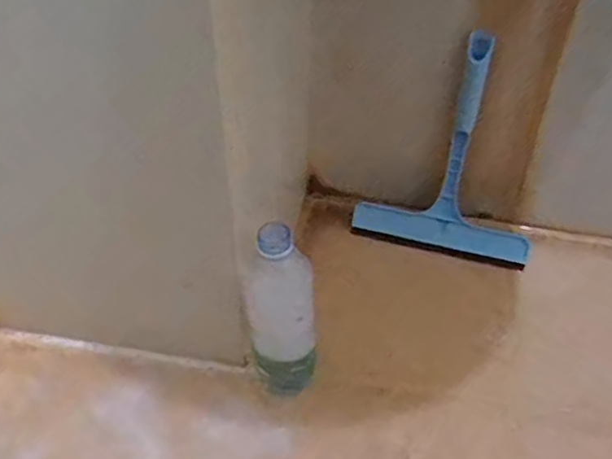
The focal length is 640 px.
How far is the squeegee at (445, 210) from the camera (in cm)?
81.5
